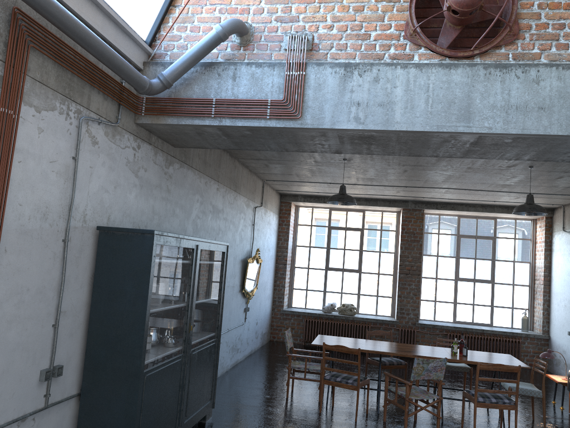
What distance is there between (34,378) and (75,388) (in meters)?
0.63

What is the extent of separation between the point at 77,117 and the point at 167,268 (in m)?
1.63

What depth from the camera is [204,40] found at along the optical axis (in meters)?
4.88

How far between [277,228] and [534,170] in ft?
22.0

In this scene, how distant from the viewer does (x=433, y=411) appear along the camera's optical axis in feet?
24.9

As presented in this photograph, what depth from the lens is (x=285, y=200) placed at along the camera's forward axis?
43.5 ft

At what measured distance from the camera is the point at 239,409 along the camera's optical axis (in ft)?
22.6

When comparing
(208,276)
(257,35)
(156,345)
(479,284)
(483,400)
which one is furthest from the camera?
(479,284)

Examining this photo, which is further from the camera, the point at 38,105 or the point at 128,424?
the point at 128,424

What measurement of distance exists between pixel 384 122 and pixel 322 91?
690mm

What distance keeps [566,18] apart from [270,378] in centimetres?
703

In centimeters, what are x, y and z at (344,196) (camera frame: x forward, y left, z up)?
(810, -97, 29)

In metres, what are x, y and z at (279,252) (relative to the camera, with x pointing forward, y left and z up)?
(13.23, 0.14, -1.02)

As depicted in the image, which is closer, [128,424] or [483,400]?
[128,424]

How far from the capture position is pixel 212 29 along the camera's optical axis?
490 centimetres

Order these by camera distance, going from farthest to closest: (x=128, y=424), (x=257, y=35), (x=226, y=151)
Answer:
(x=226, y=151) → (x=257, y=35) → (x=128, y=424)

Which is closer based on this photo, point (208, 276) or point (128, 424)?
point (128, 424)

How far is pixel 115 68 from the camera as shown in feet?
14.0

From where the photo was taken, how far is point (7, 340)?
3546mm

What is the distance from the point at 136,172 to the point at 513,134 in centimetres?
378

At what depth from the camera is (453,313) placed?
1302cm

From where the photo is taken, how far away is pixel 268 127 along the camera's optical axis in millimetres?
4965

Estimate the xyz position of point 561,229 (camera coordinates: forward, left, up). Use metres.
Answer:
(11.46, -6.43, -0.37)
